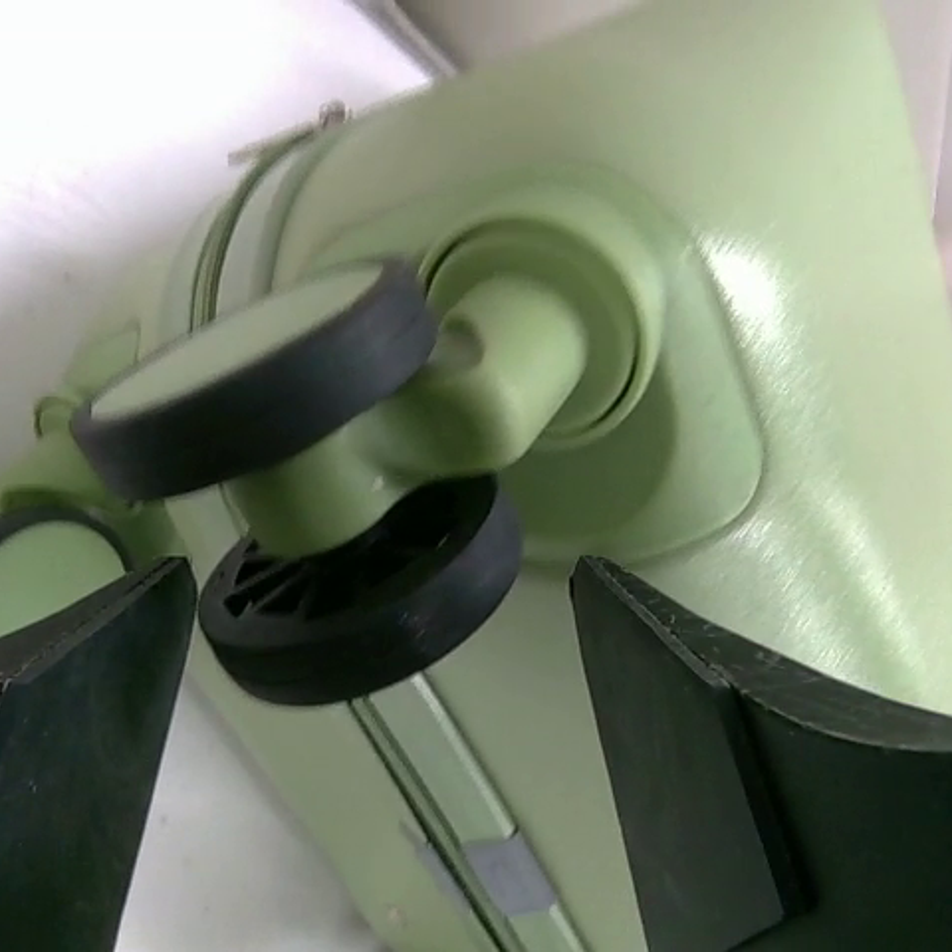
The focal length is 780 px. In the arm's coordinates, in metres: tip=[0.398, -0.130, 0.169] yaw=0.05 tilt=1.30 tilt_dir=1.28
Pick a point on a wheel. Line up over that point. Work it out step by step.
Wheel: at (290, 649)
Spot straight below the gripper: (352, 566)
Gap right in the picture: about -0.011 m
Gap up in the picture: about -0.016 m
Picture right, in the arm's axes = (cos(yaw), sin(yaw)) = (cos(0.05), sin(0.05)) = (0.999, 0.050)
Picture up, in the arm's axes = (-sin(yaw), cos(yaw)) = (-0.050, 0.999)
Move = gap right * picture right + gap up * picture up = -0.011 * (0.999, 0.050) + (-0.016) * (-0.050, 0.999) = (-0.010, -0.017) m
New position = tip + move = (0.398, -0.130) + (-0.010, -0.017) = (0.388, -0.147) m
Length of the move = sqrt((-0.010)^2 + (-0.017)^2) = 0.01972 m
Already lined up (within 0.02 m)? 0.01972 < 0.02, so yes
